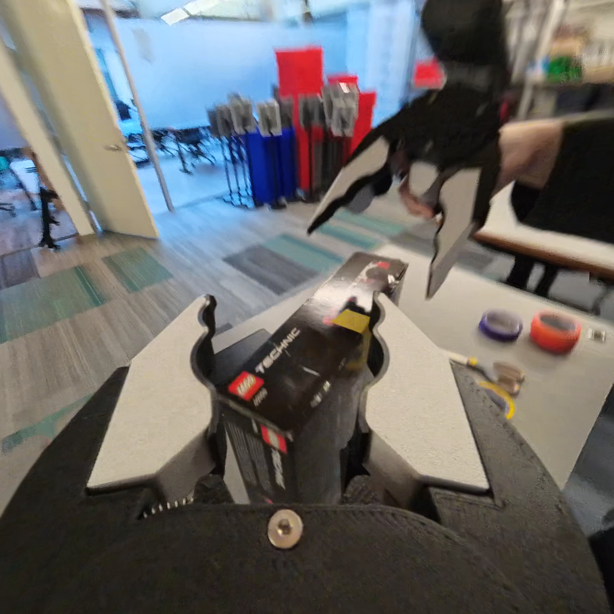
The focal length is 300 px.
[INFO] point column 194, row 94 to point column 315, row 440 depth separation (m): 3.5
[INFO] front-most of point column 180, row 205, point column 251, row 257: point column 251, row 257
[INFO] camera proximity point column 603, row 475 vs point column 79, row 203: point column 603, row 475
[INFO] d(point column 180, row 205, point column 251, row 257) (m): 2.1
[INFO] point column 187, row 36 camera range (m): 3.5
